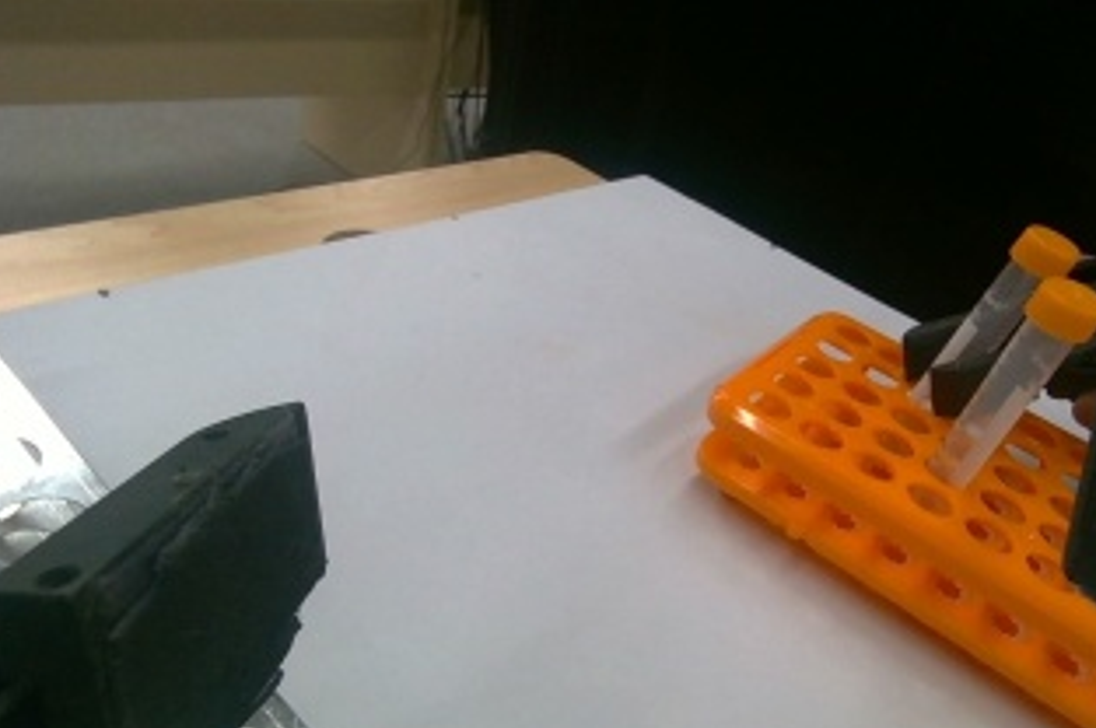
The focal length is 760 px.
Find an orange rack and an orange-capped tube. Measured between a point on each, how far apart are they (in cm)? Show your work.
Orange rack: pixel (821, 442), depth ≈ 29.8 cm
Orange-capped tube: pixel (1069, 306), depth ≈ 22.9 cm
Offset in the image plane ≈ 7.2 cm
Depth offset = 29.8 − 22.9 = 6.9 cm
Total distance = √(offset in the image plane² + depth offset²) = √(7.2² + 6.9²) = 10.0 cm
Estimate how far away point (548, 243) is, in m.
0.474
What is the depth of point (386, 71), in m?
1.686
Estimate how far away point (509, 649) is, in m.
0.241
